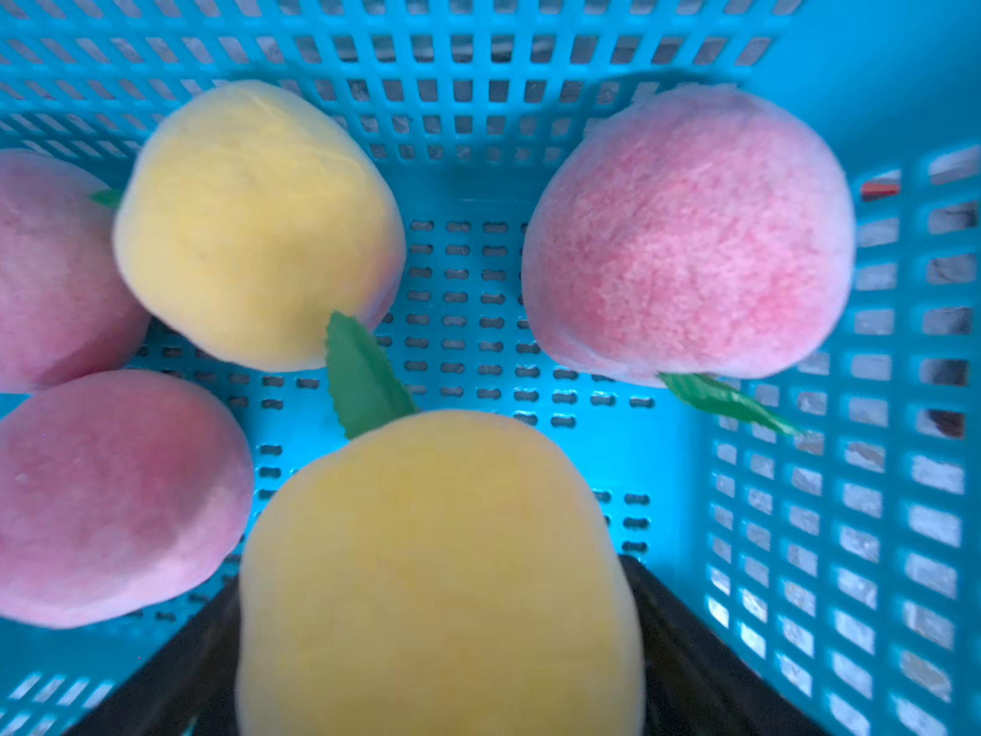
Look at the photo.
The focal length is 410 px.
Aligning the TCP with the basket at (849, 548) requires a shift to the right.
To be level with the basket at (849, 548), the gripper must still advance 11mm.
